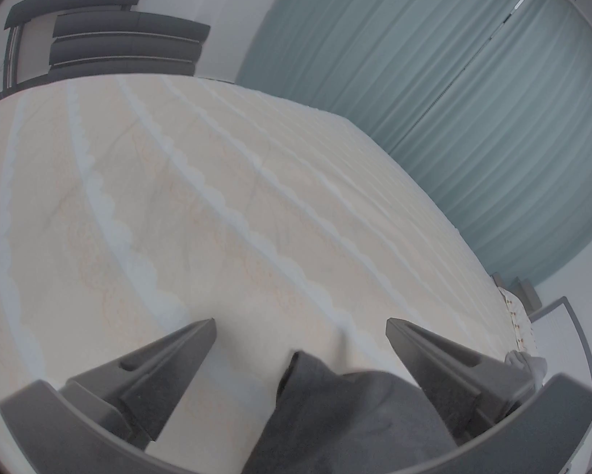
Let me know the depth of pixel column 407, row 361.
2.6 inches
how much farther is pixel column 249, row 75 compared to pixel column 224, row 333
53.2 inches
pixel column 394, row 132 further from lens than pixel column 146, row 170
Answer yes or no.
yes
